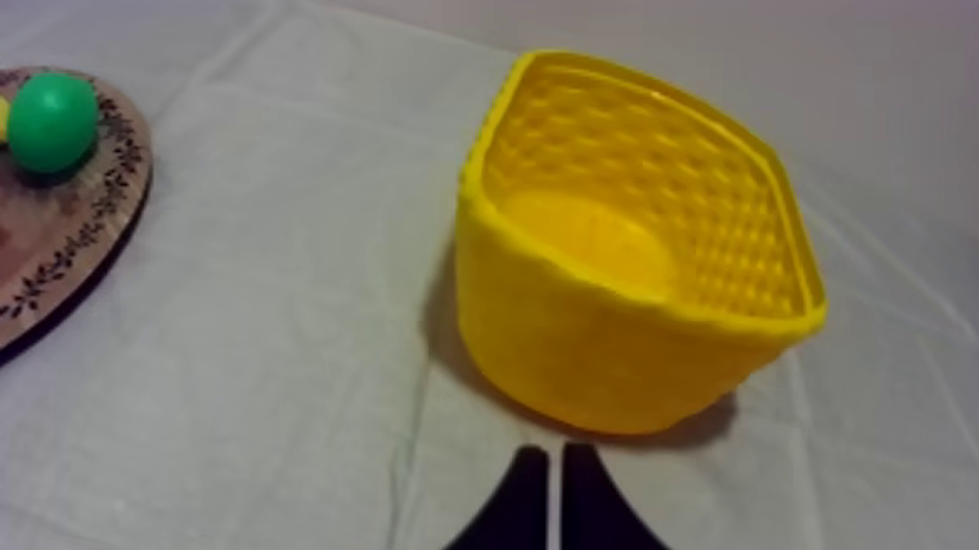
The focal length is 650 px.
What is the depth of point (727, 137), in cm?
41.2
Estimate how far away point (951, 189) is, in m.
0.707
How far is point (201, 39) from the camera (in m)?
0.453
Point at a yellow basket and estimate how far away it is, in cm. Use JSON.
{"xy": [653, 320], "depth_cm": 25.4}
